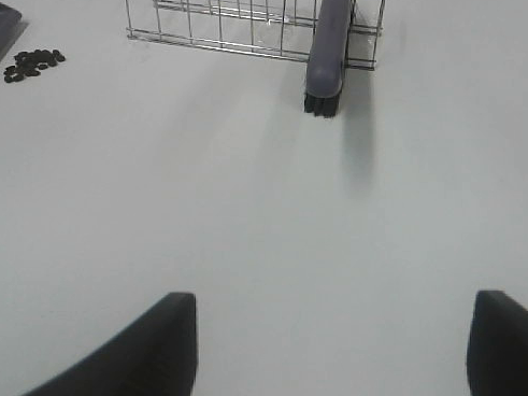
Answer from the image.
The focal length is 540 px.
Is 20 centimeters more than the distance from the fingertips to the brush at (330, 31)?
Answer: nope
